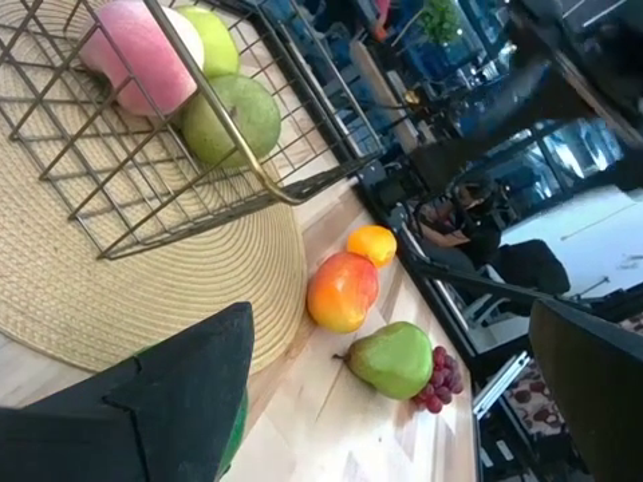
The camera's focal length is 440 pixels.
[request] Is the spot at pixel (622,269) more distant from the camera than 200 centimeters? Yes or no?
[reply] Yes.
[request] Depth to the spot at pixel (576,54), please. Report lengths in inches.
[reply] Depth: 10.8 inches.
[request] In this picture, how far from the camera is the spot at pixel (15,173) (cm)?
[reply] The spot at pixel (15,173) sits about 23.4 centimeters away.
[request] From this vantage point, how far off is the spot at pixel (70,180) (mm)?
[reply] Roughly 262 millimeters.
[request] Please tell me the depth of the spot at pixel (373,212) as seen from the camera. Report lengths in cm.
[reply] Somewhere near 75.9 centimeters.
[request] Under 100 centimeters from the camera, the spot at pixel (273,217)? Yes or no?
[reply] Yes.
